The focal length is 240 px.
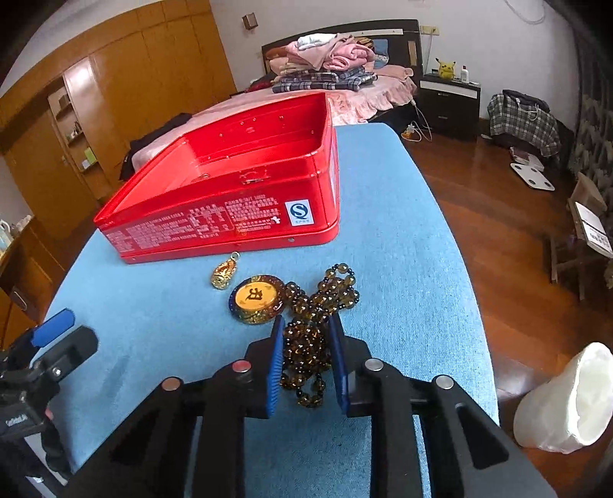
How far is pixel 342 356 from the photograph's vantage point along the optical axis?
0.266 ft

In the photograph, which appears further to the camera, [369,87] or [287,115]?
[369,87]

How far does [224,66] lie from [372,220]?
155.66 inches

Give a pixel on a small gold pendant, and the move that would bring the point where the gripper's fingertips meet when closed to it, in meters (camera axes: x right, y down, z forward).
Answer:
(224, 272), offset (-0.058, -0.029, 0.029)

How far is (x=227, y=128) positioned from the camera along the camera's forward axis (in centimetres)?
30.4

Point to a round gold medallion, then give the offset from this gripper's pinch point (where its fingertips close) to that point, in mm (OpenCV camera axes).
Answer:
(258,299), offset (-30, -14, 9)

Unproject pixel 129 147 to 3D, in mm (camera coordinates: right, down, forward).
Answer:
(-2244, -1440, 2090)

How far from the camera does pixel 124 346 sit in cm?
14.1

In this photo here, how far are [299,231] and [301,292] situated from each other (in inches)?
1.76

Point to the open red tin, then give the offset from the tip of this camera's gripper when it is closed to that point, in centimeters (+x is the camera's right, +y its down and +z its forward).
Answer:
(215, 226), offset (-6.7, -6.2, 3.2)

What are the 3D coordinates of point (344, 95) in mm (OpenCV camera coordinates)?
(185, -815, 943)

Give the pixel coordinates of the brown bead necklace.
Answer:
(312,337)

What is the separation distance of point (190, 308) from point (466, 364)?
0.584 ft

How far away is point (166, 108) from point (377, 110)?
9.096 feet

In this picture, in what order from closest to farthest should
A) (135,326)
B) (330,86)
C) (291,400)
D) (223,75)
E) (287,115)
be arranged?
1. (291,400)
2. (135,326)
3. (287,115)
4. (330,86)
5. (223,75)

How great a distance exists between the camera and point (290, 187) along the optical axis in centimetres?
13.3

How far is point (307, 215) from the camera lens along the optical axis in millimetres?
148

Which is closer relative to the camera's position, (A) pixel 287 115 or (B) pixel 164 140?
(A) pixel 287 115

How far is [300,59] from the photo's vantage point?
3.151ft

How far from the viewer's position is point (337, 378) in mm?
76

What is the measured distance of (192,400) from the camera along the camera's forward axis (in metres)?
0.061
